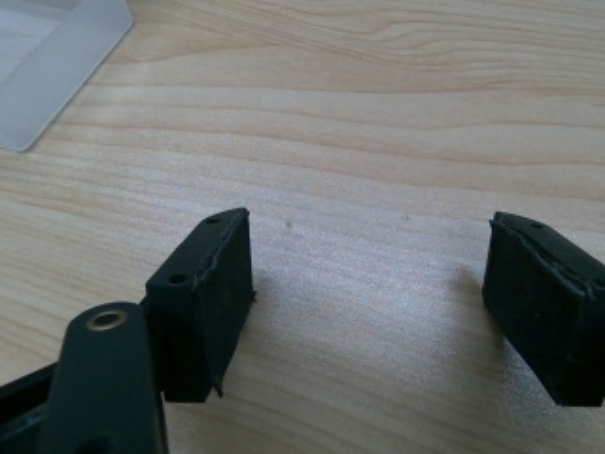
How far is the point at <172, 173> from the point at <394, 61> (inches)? Roughly 3.5 in
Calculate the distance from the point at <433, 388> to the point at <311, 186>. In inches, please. Roughly 2.6 in
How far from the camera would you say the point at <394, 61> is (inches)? Roughly 5.8 in
